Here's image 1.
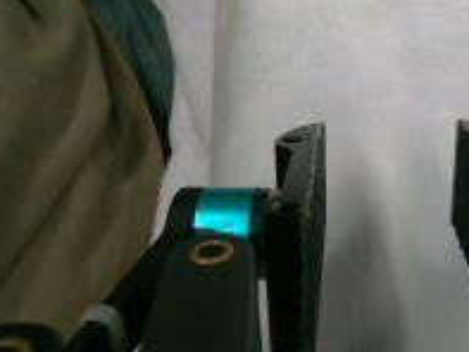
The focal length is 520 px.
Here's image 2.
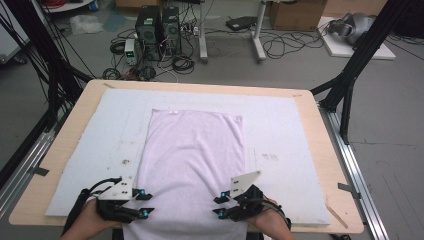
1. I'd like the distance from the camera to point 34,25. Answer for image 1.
~26.9cm.
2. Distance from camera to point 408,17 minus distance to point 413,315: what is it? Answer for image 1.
~3.6cm.
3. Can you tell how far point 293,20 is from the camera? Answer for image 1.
~15.4cm.
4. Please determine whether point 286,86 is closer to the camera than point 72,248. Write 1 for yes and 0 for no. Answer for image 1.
1
